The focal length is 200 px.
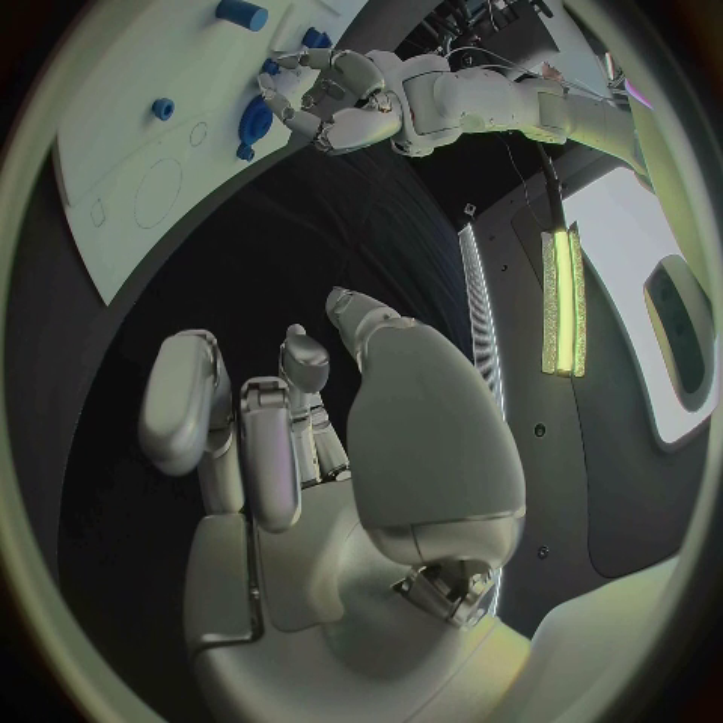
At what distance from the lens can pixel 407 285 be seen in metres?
1.291

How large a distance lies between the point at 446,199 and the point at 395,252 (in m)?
1.937

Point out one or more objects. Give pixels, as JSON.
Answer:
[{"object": "board", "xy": [136, 137]}]

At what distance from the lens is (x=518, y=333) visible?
150.9 centimetres

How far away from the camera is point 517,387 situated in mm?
1389

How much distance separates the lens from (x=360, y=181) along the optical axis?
1196 mm

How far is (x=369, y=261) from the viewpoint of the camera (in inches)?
41.97

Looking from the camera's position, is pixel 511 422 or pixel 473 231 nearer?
pixel 511 422

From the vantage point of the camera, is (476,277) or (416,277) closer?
(416,277)

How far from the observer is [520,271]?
163.2 cm

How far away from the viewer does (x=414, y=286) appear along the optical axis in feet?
4.435

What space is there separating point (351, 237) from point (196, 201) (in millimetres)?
915

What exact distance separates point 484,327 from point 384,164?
1.603 meters

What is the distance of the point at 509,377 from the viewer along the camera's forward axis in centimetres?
147.4

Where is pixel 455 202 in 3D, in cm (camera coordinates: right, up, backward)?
(139.2, 179.3, -236.6)

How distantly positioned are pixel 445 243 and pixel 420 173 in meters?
0.932

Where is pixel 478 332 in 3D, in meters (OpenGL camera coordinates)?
(1.258, 0.233, -1.899)
